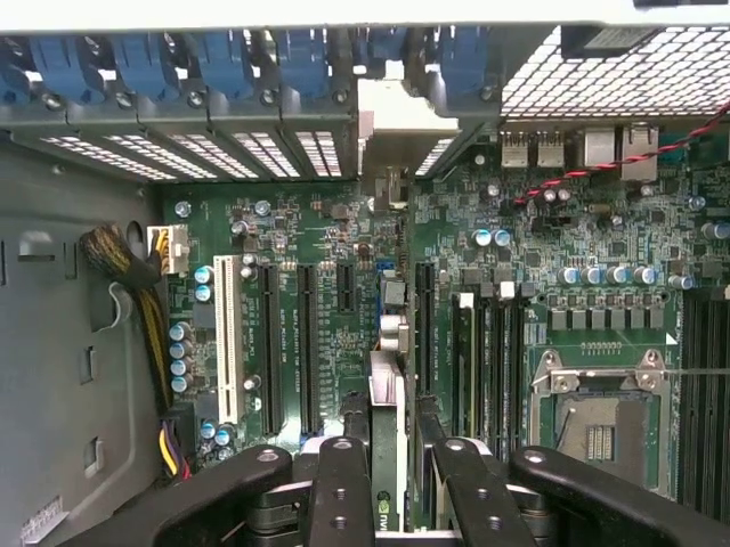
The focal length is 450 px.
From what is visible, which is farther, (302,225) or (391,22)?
(302,225)

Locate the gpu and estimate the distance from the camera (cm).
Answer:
(388,382), 14.4 cm

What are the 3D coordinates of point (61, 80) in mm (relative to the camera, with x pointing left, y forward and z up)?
(77, 113, 51)

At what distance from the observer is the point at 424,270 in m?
0.228

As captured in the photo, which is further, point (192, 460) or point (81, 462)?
point (192, 460)

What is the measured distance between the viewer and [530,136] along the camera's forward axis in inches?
8.61

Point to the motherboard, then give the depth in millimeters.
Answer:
(594, 238), 236 millimeters

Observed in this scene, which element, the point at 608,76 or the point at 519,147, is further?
the point at 519,147

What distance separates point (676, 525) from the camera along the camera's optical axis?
0.075 meters

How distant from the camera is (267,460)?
0.099m

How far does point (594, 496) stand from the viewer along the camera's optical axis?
86mm

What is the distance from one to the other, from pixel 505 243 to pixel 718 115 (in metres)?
0.105

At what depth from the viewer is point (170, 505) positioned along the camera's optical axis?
8.1 centimetres

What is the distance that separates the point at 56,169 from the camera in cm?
16.1

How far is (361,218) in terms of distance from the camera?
23.5cm

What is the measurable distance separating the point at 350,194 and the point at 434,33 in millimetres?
123

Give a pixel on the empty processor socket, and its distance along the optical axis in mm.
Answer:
(599, 416), 238 mm

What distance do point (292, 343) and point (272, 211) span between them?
70 millimetres

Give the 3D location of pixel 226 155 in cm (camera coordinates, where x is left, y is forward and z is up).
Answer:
(5.3, 17.3, 4.8)

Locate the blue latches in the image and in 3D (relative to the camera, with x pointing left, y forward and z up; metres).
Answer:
(229,56), at (0.033, 0.110, 0.055)

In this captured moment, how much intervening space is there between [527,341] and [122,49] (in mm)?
214
